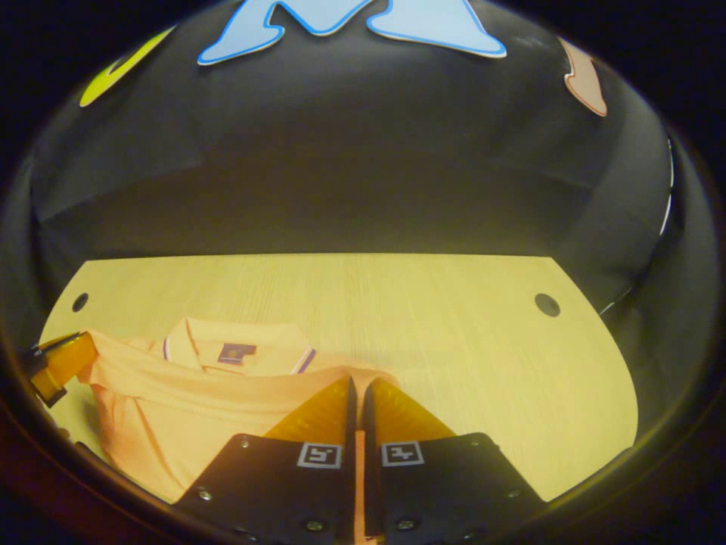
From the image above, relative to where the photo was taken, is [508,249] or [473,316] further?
[508,249]

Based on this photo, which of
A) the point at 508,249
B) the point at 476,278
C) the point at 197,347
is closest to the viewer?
the point at 197,347

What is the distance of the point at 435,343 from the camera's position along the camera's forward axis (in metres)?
0.244

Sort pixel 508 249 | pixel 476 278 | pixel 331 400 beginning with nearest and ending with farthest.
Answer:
pixel 331 400 < pixel 476 278 < pixel 508 249

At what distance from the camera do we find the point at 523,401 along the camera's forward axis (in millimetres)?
180

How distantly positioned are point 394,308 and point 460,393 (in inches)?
5.28

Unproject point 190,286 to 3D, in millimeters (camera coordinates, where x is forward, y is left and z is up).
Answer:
(278, 244, -21)

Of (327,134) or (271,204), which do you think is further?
(271,204)

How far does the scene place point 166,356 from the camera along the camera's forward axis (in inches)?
7.38

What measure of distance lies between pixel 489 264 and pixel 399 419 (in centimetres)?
35.7

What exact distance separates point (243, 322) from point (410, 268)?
239 millimetres

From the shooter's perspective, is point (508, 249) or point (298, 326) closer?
point (298, 326)

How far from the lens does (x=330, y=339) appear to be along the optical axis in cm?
24.3

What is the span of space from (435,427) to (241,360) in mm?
207

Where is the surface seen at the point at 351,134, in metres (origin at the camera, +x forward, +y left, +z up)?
(0.228, 0.012, 0.174)

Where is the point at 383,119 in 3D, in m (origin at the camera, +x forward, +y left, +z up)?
(0.216, -0.024, 0.191)

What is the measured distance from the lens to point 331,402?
0.346 ft

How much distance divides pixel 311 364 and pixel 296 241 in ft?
0.660

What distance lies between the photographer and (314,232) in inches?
13.03

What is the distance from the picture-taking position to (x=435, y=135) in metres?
0.232

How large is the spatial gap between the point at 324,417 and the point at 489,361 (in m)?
0.210

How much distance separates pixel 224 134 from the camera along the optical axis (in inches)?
7.93

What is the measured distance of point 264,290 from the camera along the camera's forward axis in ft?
0.950
